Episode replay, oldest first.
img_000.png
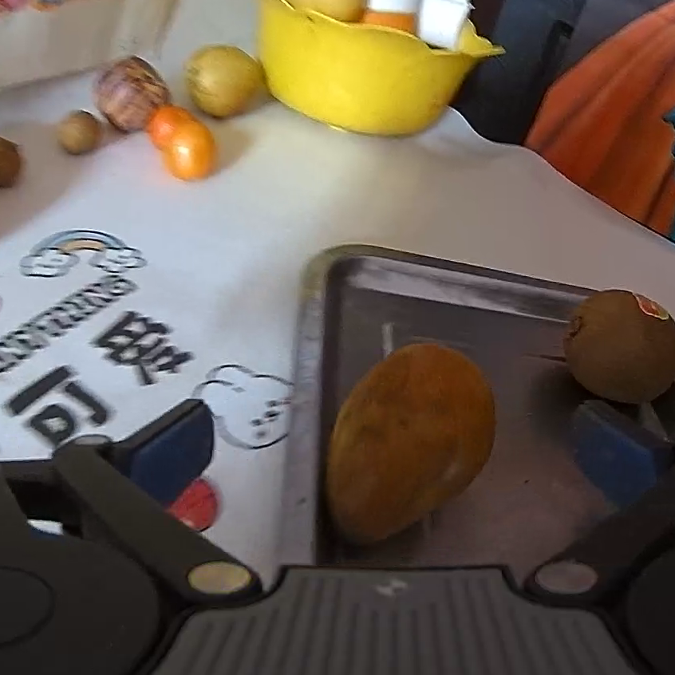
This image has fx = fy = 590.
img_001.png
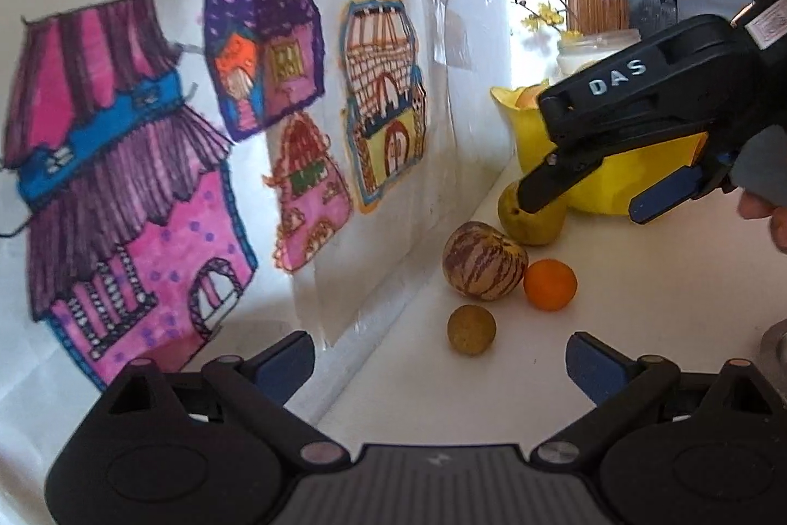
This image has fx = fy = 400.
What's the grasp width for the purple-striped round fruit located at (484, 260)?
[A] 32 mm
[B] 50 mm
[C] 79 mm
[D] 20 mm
B

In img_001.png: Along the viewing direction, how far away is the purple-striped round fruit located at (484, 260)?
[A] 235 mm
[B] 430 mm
A

